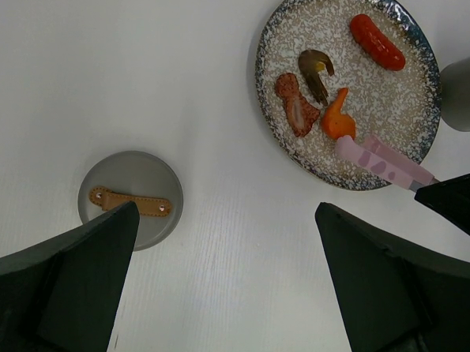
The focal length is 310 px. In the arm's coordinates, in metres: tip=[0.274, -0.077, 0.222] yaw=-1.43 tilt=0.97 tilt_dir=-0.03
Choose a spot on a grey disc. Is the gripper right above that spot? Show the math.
Grey disc: at (129, 173)
Spot straight below the gripper: (186, 203)
Offset right in the picture ≈ -0.061 m
Offset up in the picture ≈ 0.032 m
Picture right, in the arm's axes = (cos(yaw), sin(yaw)) = (cos(-1.43), sin(-1.43)) = (0.140, -0.990)
Picture up, in the arm's axes = (-sin(yaw), cos(yaw)) = (0.990, 0.140)
Move = offset right × picture right + offset up × picture up = -0.061 × (0.140, -0.990) + 0.032 × (0.990, 0.140) = (0.023, 0.065) m
New position = tip + move = (0.274, -0.077) + (0.023, 0.065) = (0.297, -0.012) m
Distance to move = √(0.023² + 0.065²) = 0.069 m
Lined up (within 0.02 m)? 0.069 ≥ 0.02, so no
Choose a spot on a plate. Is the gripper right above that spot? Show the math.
Plate: at (394, 106)
Spot straight below the gripper: (186, 203)
Offset right in the picture ≈ 0.281 m
Offset up in the picture ≈ 0.136 m
Picture right, in the arm's axes = (cos(yaw), sin(yaw)) = (cos(-1.43), sin(-1.43)) = (0.140, -0.990)
Picture up, in the arm's axes = (-sin(yaw), cos(yaw)) = (0.990, 0.140)
Move = offset right × picture right + offset up × picture up = 0.281 × (0.140, -0.990) + 0.136 × (0.990, 0.140) = (0.174, -0.259) m
New position = tip + move = (0.274, -0.077) + (0.174, -0.259) = (0.448, -0.336) m
Distance to move = √(0.174² + (-0.259)²) = 0.312 m
Lined up (within 0.02 m)? 0.312 ≥ 0.02, so no
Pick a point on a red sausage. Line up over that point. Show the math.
Red sausage: at (366, 33)
Spot straight below the gripper: (186, 203)
Offset right in the picture ≈ 0.221 m
Offset up in the picture ≈ 0.218 m
Picture right, in the arm's axes = (cos(yaw), sin(yaw)) = (cos(-1.43), sin(-1.43)) = (0.140, -0.990)
Picture up, in the arm's axes = (-sin(yaw), cos(yaw)) = (0.990, 0.140)
Move = offset right × picture right + offset up × picture up = 0.221 × (0.140, -0.990) + 0.218 × (0.990, 0.140) = (0.247, -0.188) m
New position = tip + move = (0.274, -0.077) + (0.247, -0.188) = (0.521, -0.265) m
Distance to move = √(0.247² + (-0.188)²) = 0.310 m
Lined up to begin with (within 0.02 m)? 0.310 ≥ 0.02, so no
